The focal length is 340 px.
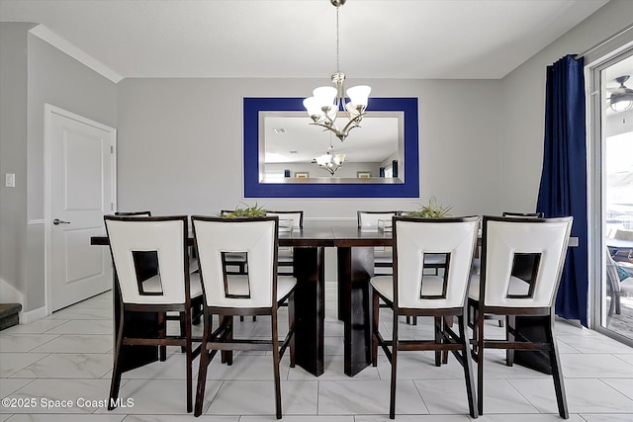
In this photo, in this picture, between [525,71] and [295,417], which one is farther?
[525,71]

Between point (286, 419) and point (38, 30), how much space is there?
3676 millimetres

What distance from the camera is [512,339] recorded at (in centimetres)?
206

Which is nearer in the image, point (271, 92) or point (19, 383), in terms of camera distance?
point (19, 383)

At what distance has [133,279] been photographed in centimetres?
175

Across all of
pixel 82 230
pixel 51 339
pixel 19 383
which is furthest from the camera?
pixel 82 230

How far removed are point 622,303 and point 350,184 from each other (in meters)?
2.66

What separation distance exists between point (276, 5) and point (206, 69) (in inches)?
61.4

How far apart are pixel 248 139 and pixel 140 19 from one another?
1.62 meters

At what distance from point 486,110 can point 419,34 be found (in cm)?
158

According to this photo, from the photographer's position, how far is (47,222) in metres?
3.11

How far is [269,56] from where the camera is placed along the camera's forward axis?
139 inches

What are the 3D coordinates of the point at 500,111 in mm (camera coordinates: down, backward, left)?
(-1200, -4121, -2217)

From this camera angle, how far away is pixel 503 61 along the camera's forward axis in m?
3.64

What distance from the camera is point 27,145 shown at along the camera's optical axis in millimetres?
2936

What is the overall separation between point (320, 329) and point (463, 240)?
959 mm

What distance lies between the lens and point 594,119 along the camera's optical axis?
2.80 m

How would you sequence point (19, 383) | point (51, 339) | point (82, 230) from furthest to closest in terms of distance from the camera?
point (82, 230)
point (51, 339)
point (19, 383)

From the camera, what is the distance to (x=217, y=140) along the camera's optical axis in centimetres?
414

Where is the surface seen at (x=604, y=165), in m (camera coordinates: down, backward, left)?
(-0.36, -2.74, -2.30)

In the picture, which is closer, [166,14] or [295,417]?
[295,417]

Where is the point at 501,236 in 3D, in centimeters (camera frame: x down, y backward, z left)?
(12, -162, -88)

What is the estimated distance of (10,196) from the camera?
2.94 meters
